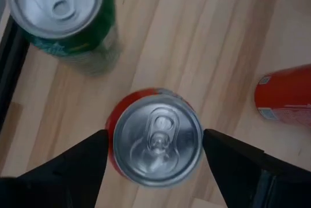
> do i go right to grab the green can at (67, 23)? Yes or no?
no
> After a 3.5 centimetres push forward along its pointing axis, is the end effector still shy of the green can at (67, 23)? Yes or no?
no
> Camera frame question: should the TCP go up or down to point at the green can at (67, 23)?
up
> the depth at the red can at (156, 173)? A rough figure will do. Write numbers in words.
ten centimetres
